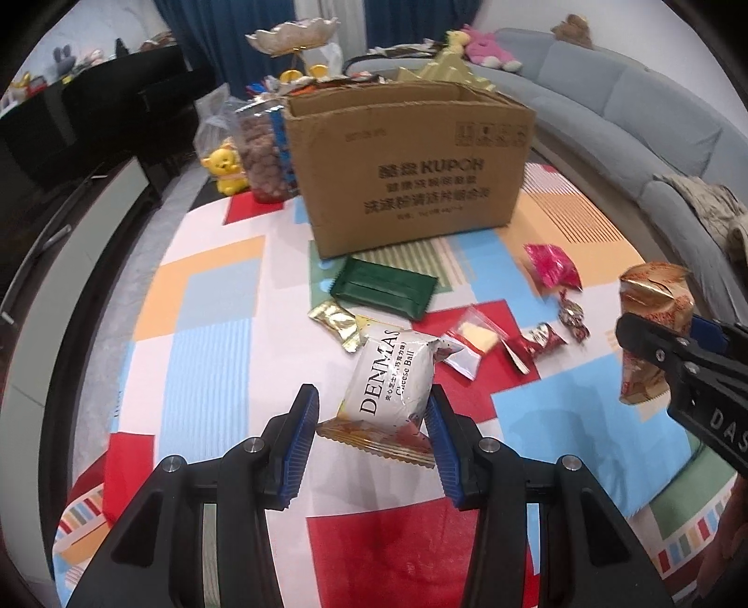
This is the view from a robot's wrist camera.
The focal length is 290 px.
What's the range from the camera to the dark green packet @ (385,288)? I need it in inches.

10.2 inches

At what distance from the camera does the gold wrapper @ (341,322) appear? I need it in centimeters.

24.3 centimeters

